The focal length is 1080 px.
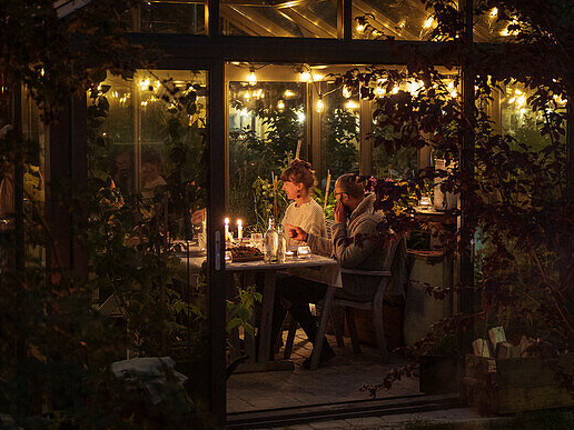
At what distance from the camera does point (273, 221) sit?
10.6 meters

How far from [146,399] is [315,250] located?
5.50 metres

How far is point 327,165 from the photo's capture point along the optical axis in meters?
12.1

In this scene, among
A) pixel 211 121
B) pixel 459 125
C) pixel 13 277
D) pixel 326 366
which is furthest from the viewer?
pixel 326 366

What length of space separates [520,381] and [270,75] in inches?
225

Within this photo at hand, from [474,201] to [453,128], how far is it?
2.56 feet

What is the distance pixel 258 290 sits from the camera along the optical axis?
27.0ft

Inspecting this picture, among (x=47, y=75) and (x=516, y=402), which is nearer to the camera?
(x=47, y=75)

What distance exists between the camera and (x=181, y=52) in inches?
238

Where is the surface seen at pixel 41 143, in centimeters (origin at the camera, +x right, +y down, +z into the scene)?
(-136, -40, 614)

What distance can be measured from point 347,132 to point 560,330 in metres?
7.15

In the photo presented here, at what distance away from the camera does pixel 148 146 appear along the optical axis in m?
6.40

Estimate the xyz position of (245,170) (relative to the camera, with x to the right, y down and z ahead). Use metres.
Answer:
(-0.47, -0.51, 12.42)

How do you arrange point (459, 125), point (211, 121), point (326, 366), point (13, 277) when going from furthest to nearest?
point (326, 366)
point (211, 121)
point (459, 125)
point (13, 277)

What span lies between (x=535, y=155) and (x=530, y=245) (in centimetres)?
43

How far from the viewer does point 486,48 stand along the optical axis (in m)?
5.06

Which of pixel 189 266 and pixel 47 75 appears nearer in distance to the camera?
pixel 47 75

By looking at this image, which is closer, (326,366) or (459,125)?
(459,125)

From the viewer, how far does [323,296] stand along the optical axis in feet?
26.2

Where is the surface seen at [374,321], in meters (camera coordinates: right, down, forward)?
(0.65, 0.79, 8.04)

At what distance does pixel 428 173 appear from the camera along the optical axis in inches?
198

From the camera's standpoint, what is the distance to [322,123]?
12.0 meters

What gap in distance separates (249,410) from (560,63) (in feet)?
9.81
